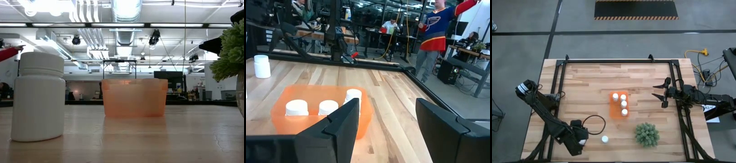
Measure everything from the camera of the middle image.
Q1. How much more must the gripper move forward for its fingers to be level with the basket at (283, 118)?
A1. 111mm

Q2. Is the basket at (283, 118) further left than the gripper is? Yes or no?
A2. Yes

